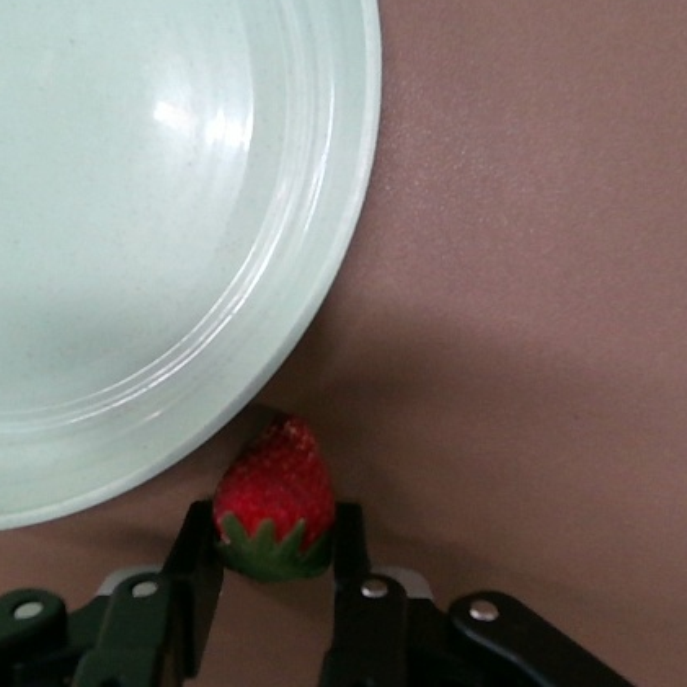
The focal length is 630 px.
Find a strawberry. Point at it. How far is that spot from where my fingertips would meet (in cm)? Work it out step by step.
Where the fingertips would meet: at (273, 541), depth ≈ 16.4 cm
Strawberry: at (271, 500), depth ≈ 13.6 cm
Ahead = object depth - fingertip depth = 13.6 - 16.4 = -2.8 cm
Right of the fingertips ≈ 0.1 cm
Down from the fingertips ≈ -2.0 cm
Distance = sqrt(ahead^2 + right^2 + down^2) = sqrt((-2.8)^2 + 0.1^2 + (-2.0)^2) = 3.4 cm
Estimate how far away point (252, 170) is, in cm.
15.0
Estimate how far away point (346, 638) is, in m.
0.10
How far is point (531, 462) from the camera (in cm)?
15.5
